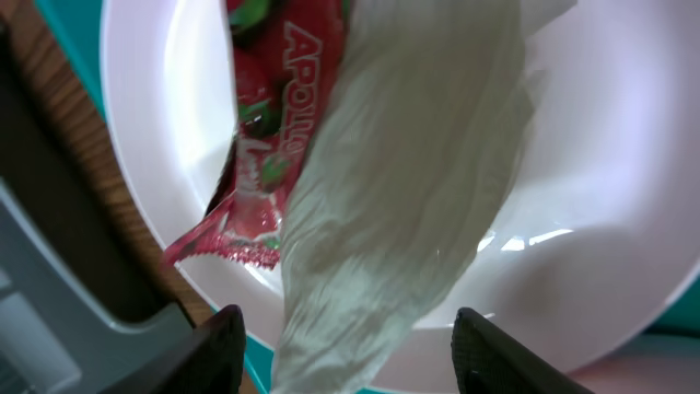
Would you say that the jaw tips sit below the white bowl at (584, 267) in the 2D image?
yes

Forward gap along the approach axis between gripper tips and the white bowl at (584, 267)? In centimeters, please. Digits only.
1.6

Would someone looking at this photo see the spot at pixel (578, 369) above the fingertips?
no

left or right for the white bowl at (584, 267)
right

